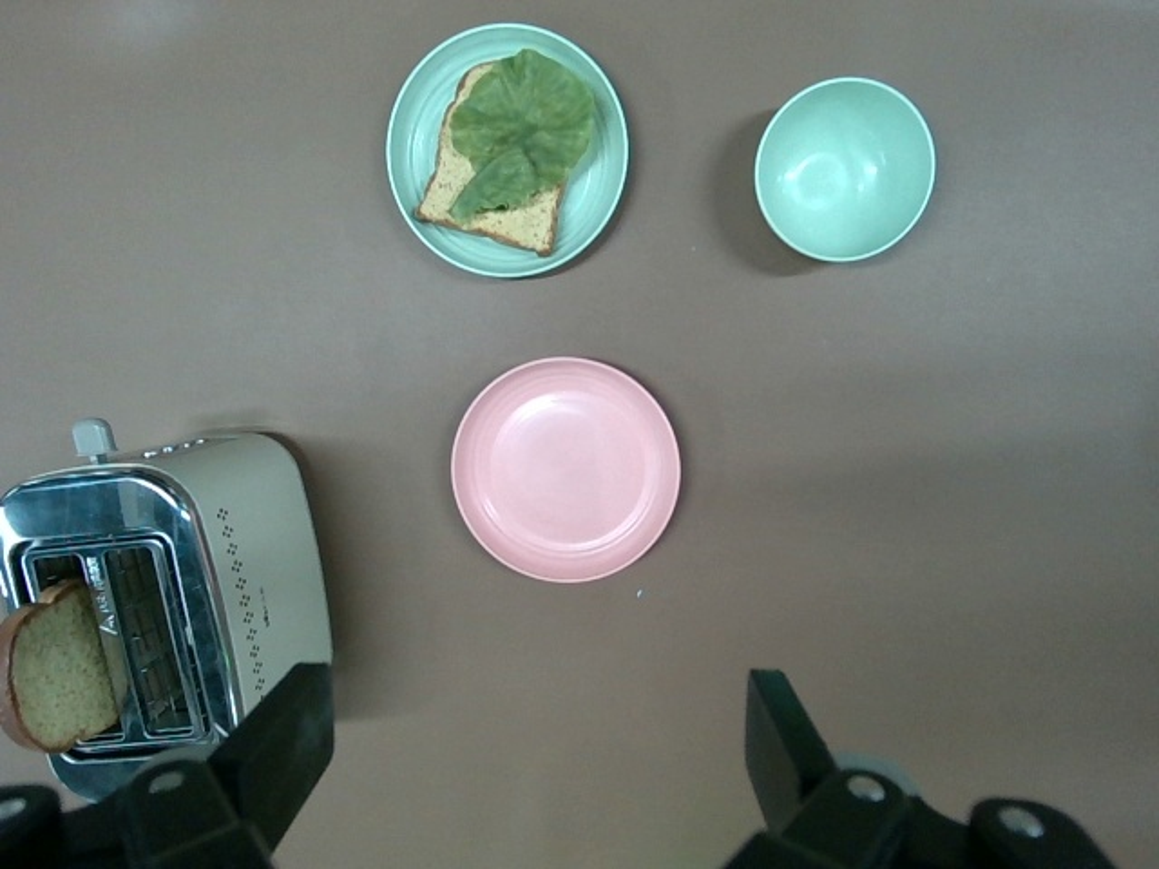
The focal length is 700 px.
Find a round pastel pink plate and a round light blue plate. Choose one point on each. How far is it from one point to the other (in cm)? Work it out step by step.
Round pastel pink plate: at (565, 460), depth ≈ 62.7 cm
Round light blue plate: at (593, 194), depth ≈ 58.5 cm
Offset in the image plane ≈ 22.5 cm
Depth offset = 62.7 - 58.5 = 4.2 cm
Distance = √(offset in the image plane² + depth offset²) = √(22.5² + 4.2²) = 22.9 cm
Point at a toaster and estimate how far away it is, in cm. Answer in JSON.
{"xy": [187, 534], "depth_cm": 47.4}
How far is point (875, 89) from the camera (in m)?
0.527
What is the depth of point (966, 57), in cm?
56.3
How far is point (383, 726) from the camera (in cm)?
68.1
